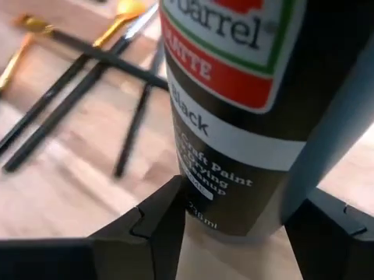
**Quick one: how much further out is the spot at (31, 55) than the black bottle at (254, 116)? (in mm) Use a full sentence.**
The distance from the camera to the spot at (31, 55) exceeds that to the black bottle at (254, 116) by 148 millimetres.

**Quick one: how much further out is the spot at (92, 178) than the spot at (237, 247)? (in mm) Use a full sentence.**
The distance from the camera to the spot at (92, 178) exceeds that to the spot at (237, 247) by 29 millimetres.

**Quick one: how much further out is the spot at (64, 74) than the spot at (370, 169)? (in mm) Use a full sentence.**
The distance from the camera to the spot at (64, 74) exceeds that to the spot at (370, 169) by 58 millimetres.

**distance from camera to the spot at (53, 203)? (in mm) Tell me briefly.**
The spot at (53, 203) sits 139 millimetres from the camera.

